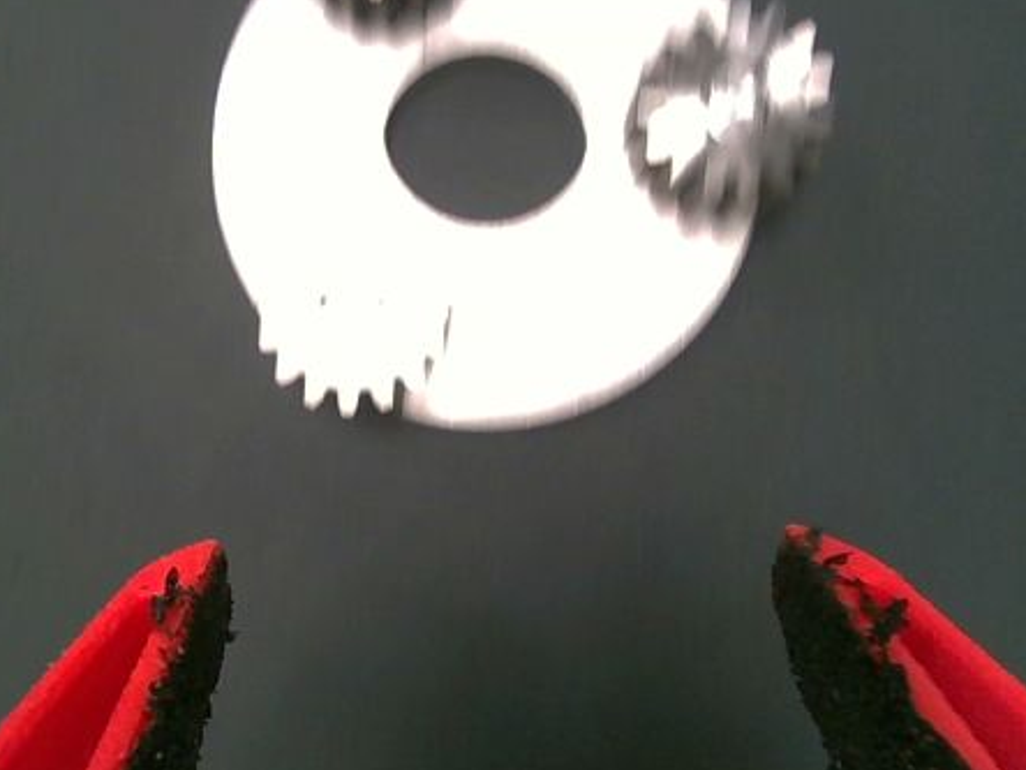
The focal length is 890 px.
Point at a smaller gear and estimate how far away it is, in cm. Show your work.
Location: (731, 112)
Edge pixels: (663, 46), (807, 166)
Apparent span = sqrt((807 - 663)**2 + (166 - 46)**2) = 187 px
Real span ~ 4.1 cm
Distance from the camera = focal length * real span / apparent span = 890 * 4.1 / 187 = 19.5 cm
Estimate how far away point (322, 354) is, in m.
0.21
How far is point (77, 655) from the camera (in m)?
0.07
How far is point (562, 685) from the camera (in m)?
0.21
